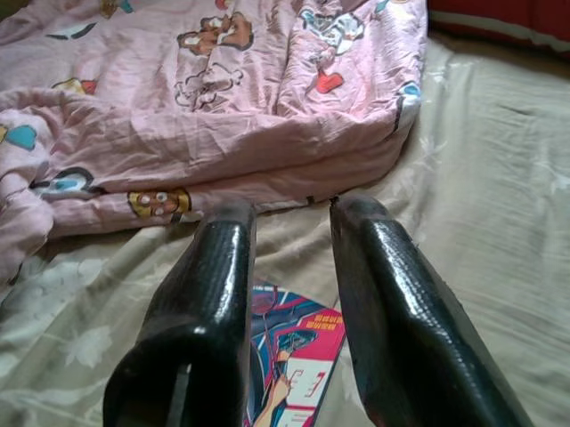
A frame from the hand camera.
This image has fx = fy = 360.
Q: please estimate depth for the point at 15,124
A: 44 cm
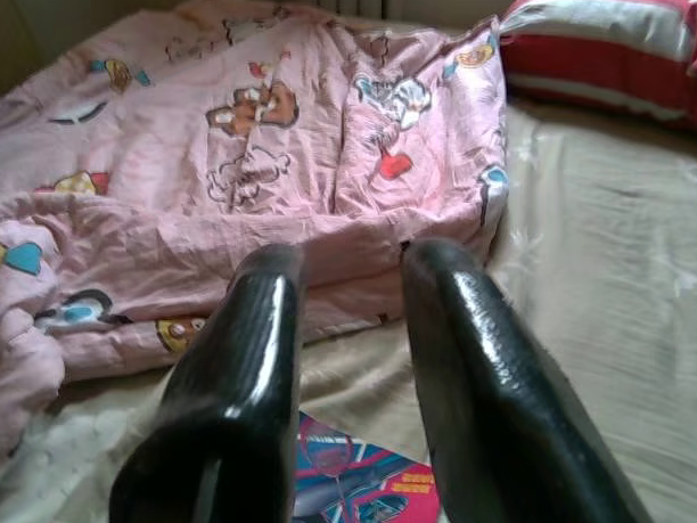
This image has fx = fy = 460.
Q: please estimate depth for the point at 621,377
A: 46 cm
